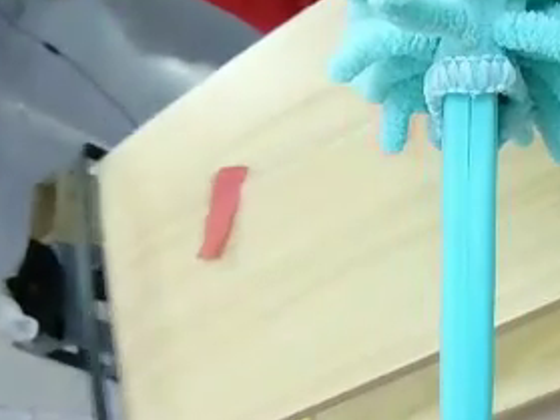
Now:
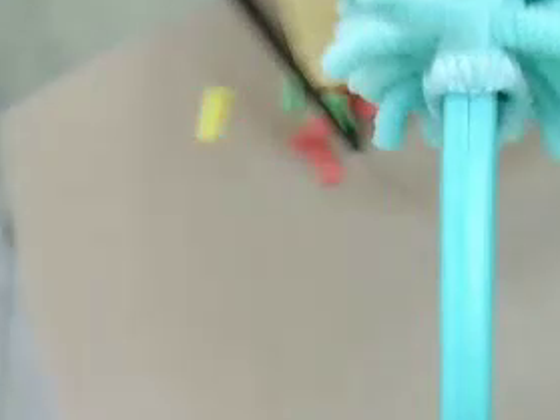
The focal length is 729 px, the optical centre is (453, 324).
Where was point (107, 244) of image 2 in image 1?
out of view
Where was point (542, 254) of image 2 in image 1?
out of view
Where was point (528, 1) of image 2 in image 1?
moved
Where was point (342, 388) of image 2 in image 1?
out of view
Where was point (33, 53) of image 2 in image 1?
hidden
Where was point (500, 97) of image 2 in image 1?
on the gripper
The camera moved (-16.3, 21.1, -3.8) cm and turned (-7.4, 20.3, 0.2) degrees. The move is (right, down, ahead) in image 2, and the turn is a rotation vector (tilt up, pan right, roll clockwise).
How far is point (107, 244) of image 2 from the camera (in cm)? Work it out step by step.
Match in image 1: out of view, so can't triangulate
Estimated depth ~ 67.3 cm
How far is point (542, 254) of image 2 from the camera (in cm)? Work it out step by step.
Match in image 1: out of view, so can't triangulate
Estimated depth ~ 63.9 cm
